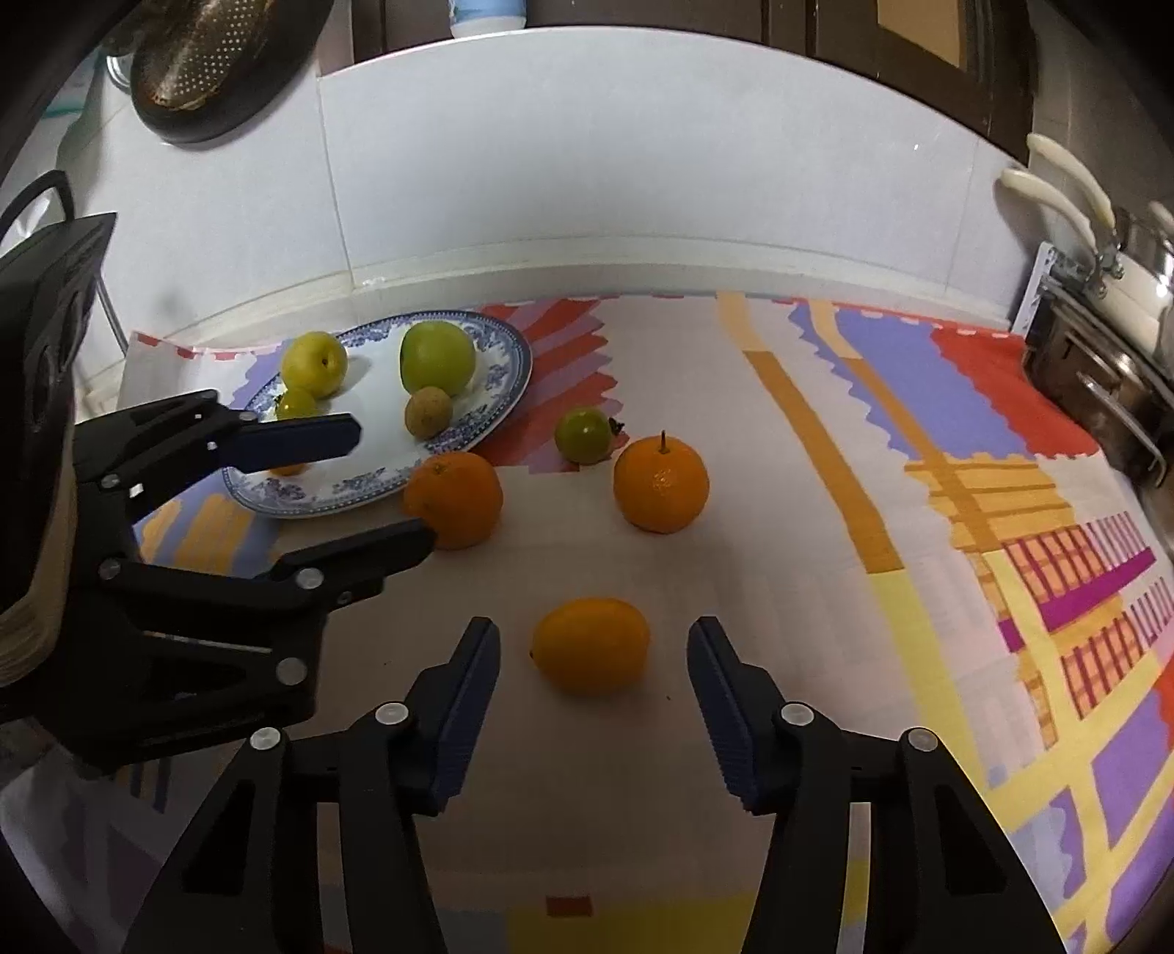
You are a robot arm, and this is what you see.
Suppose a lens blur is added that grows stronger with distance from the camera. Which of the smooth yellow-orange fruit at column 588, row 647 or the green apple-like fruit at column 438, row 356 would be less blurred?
the smooth yellow-orange fruit

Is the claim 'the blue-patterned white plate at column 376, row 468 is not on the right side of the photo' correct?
yes

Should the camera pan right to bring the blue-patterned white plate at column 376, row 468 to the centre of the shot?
no

